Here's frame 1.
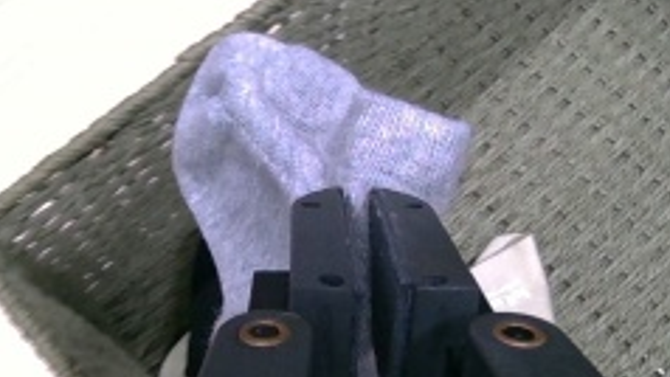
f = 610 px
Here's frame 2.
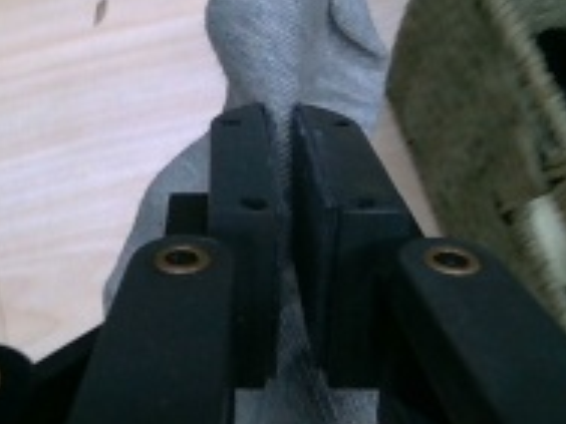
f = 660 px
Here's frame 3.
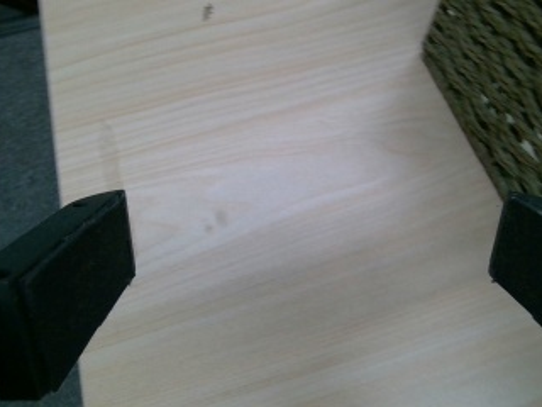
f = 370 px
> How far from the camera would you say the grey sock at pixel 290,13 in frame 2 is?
~130 millimetres
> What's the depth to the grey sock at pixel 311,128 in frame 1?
~144 millimetres
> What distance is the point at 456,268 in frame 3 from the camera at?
~183 millimetres
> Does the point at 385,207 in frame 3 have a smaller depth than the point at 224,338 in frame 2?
no
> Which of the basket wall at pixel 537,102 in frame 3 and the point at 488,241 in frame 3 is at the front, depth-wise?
the basket wall at pixel 537,102 in frame 3
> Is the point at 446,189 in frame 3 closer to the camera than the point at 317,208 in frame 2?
no
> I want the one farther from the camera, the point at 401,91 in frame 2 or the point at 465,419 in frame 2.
the point at 401,91 in frame 2
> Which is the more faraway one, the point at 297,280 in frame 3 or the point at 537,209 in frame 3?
the point at 297,280 in frame 3
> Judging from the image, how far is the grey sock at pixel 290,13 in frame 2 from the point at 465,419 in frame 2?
~91 millimetres
